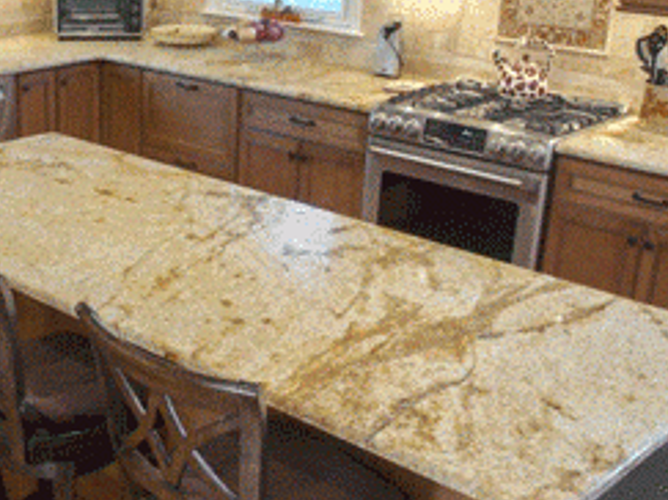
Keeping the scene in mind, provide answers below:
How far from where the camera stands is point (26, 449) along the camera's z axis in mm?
2449

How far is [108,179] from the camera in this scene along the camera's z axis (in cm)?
336

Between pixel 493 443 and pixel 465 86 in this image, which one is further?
pixel 465 86

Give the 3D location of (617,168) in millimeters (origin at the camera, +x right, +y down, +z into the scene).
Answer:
(934, -272, 4123)

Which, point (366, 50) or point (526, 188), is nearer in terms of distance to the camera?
point (526, 188)

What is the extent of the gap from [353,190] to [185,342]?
2599mm

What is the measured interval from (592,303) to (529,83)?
2162mm

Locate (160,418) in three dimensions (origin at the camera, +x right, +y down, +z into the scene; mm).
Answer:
(-345, 339, 2225)

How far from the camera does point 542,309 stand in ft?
8.71

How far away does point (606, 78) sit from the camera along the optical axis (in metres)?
4.83

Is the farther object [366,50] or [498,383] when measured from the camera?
[366,50]

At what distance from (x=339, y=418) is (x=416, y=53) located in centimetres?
346

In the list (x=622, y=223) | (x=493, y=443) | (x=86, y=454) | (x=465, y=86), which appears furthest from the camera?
(x=465, y=86)

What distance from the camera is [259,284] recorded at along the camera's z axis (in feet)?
8.73

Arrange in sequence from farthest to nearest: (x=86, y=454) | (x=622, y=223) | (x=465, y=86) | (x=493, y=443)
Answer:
(x=465, y=86), (x=622, y=223), (x=86, y=454), (x=493, y=443)

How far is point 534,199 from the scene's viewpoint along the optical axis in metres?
4.27

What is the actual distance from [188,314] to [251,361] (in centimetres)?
26

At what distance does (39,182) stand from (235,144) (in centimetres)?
200

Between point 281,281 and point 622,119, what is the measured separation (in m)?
2.30

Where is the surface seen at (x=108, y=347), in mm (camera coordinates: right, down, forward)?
(-422, 184, 2078)

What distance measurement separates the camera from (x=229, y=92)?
17.0 feet

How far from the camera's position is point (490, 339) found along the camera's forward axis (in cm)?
247

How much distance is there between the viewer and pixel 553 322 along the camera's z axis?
2.59 metres
